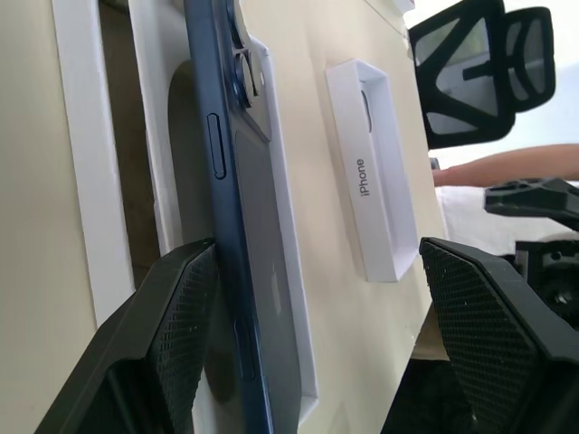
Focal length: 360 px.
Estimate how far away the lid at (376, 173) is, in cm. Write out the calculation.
Physical size ≈ 18.0 cm
Edge pixels: (354, 60), (397, 280)
Size in the image = √((397 - 354)² + (280 - 60)²) = 224 px
Distance from the camera = focal length · physical size / size in the image = 360 · 18.0 / 224 = 28.9 cm
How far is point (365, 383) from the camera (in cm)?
27.8
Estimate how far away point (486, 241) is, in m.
0.665
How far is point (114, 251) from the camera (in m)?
0.108
